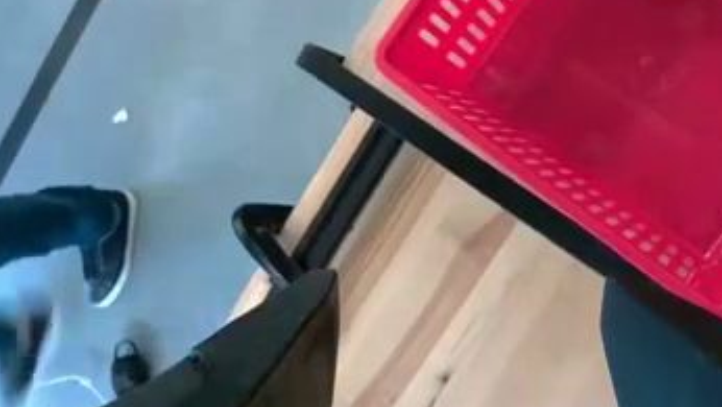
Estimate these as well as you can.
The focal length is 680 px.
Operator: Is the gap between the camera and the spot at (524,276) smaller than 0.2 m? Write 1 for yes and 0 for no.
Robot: 0
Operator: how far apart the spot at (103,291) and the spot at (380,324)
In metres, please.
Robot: Just about 1.40 m.
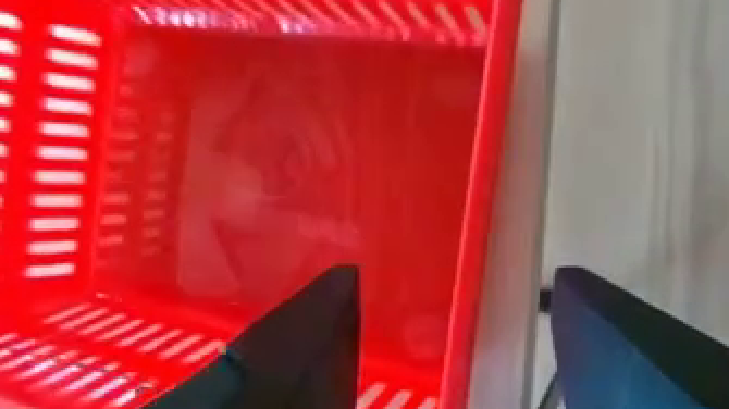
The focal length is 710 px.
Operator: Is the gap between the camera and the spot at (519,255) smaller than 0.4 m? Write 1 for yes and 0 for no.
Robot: 1
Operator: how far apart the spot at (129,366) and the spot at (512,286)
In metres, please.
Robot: Just about 0.10 m.
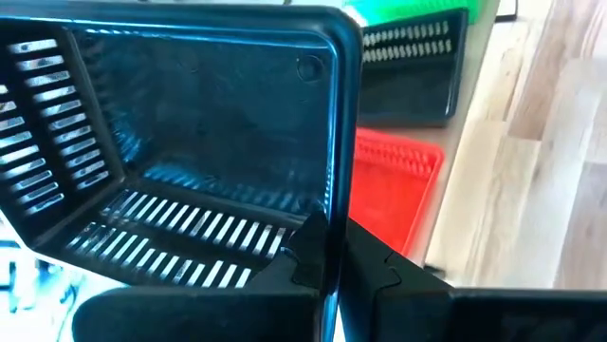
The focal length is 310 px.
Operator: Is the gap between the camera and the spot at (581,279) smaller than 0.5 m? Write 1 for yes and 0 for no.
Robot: 1
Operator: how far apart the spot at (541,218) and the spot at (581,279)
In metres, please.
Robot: Just about 0.07 m.
